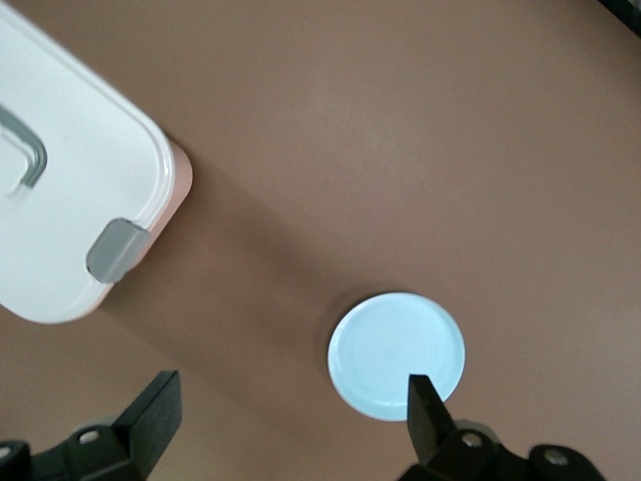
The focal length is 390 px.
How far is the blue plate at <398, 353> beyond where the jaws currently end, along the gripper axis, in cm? 36.0 cm
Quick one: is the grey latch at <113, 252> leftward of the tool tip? Yes
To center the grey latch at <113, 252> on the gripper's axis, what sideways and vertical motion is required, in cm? 18.4 cm left; 2.7 cm up
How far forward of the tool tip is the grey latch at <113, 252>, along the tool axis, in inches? 8.0 in
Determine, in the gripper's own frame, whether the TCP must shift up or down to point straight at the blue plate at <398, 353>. Down
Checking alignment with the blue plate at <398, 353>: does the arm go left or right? Right
